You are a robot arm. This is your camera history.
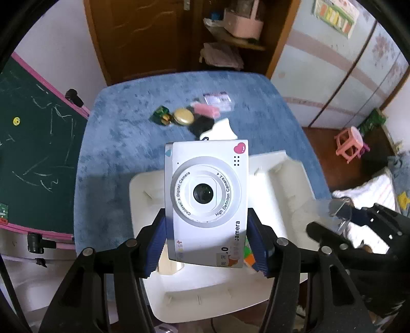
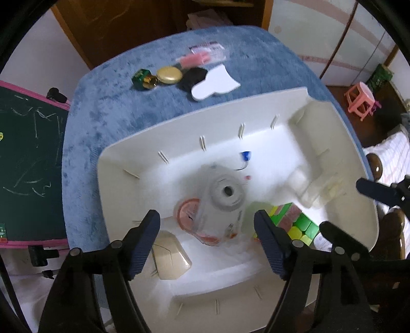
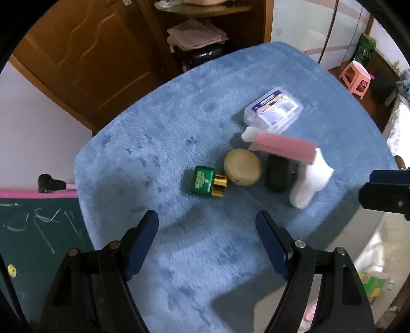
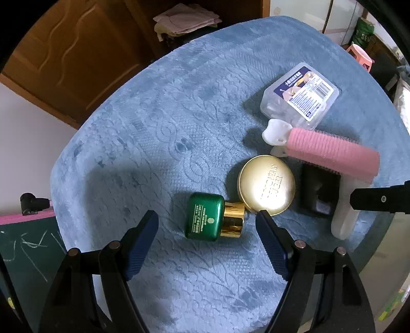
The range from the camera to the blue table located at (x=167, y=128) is 16.4 cm.
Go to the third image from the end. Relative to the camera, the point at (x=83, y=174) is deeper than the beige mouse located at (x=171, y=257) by 6.4 cm.
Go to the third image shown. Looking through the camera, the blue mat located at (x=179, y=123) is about 25.4 cm away.
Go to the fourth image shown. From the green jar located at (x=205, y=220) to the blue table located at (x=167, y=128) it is 10.8 cm.
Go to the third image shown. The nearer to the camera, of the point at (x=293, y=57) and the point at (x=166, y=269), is the point at (x=166, y=269).
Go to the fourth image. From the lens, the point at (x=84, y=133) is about 19.2 cm away.
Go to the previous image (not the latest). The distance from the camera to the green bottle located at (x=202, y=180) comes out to 18.6 cm.
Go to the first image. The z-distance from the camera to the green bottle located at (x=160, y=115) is 34.8 cm.
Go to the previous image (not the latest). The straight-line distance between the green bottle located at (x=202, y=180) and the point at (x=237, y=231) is 8.3 cm.
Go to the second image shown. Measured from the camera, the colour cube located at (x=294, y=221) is 14.6 cm away.
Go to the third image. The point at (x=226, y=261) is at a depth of 18.6 cm.
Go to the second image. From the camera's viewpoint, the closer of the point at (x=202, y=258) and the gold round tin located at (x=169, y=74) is the point at (x=202, y=258).
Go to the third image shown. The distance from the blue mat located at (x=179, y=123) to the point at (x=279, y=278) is 29.0 cm.
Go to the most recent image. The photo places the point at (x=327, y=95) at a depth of 11.1 cm.
